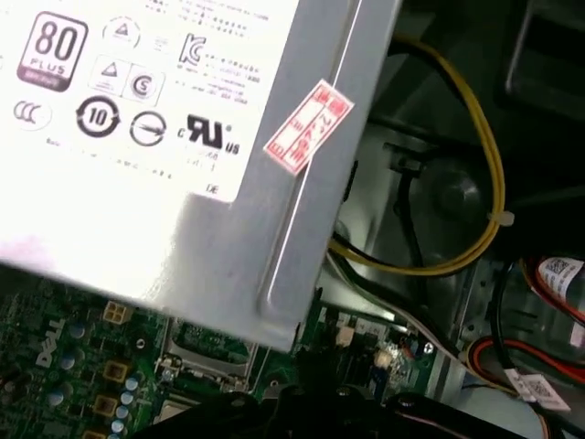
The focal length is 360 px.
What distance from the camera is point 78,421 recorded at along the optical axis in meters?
0.191

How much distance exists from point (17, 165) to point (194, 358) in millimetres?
158

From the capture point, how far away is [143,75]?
0.190ft

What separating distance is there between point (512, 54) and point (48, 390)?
0.243 meters

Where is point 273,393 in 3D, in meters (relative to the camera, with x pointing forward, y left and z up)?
(0.109, 0.006, -0.052)

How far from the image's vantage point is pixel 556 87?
0.066 metres

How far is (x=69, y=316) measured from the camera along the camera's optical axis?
19.4cm

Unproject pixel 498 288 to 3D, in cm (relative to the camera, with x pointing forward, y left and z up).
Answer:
(14.5, -8.3, -2.6)

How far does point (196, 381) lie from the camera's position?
0.632 ft

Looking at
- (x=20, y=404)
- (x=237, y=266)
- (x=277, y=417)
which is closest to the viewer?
(x=237, y=266)

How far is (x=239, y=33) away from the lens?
0.193 ft

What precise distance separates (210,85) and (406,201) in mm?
174

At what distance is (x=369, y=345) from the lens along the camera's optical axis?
17.9 cm

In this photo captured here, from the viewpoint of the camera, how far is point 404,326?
20.1 centimetres

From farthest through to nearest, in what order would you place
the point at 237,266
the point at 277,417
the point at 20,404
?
the point at 20,404 > the point at 277,417 > the point at 237,266

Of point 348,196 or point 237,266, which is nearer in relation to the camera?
point 237,266

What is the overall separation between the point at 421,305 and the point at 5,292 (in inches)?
8.42

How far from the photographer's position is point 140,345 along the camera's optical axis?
0.194m

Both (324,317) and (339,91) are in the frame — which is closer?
(339,91)

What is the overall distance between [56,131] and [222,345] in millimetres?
160

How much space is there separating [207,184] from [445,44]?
0.113 m

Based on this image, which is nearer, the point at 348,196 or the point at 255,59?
the point at 255,59

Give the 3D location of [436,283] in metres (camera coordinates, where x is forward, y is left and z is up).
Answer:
(0.211, -0.084, -0.035)
